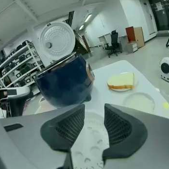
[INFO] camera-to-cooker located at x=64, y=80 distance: 0.28 meters.
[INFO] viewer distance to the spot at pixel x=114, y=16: 2.17 meters.
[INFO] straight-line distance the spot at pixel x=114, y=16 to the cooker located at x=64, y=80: 3.73 meters.
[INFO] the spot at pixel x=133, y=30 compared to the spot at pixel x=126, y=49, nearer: The spot at pixel x=133, y=30.
